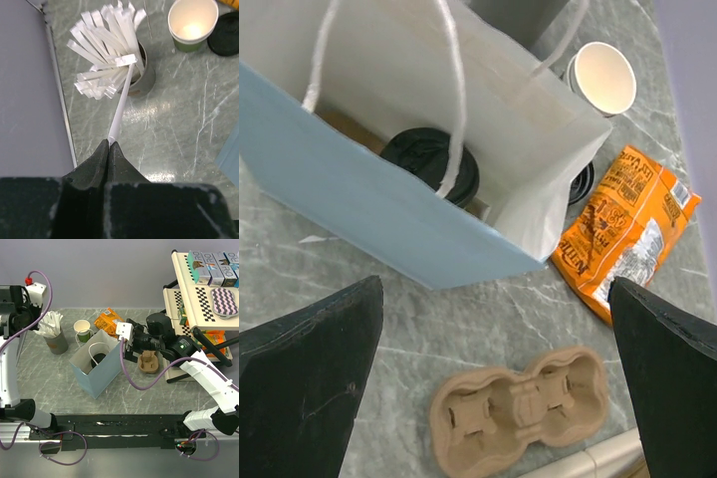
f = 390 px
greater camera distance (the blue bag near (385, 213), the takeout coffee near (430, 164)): the takeout coffee
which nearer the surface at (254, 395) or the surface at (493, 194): the surface at (254, 395)
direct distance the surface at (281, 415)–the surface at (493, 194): 357 millimetres
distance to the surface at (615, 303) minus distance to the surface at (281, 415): 52 millimetres
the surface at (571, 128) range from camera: 274 millimetres
